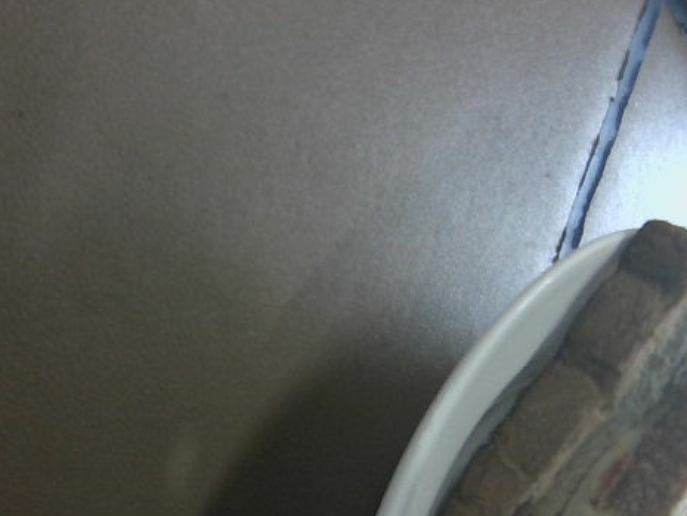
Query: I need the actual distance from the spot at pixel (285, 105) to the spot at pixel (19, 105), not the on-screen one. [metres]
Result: 0.052 m.
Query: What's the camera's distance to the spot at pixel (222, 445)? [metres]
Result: 0.139 m.
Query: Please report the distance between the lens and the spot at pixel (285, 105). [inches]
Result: 5.5 in.
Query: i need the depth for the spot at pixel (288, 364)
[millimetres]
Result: 148 mm.
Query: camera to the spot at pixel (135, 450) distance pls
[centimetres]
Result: 12.6 cm.
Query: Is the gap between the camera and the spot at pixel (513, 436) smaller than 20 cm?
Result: Yes.
